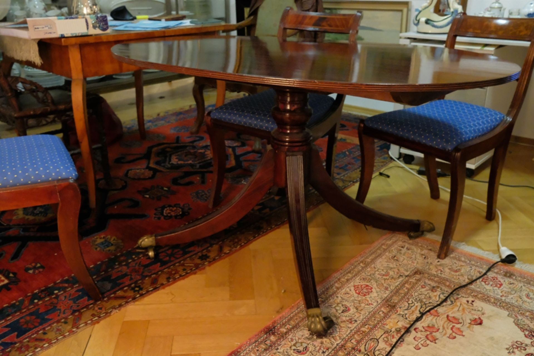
The estimated depth of the oval mahogany dining table from the camera is 210 centimeters.
In camera coordinates, point (269, 216) has a depth of 270 centimeters.
The oval mahogany dining table located at (294, 115) and point (269, 216) sit about 70 centimeters from each other.
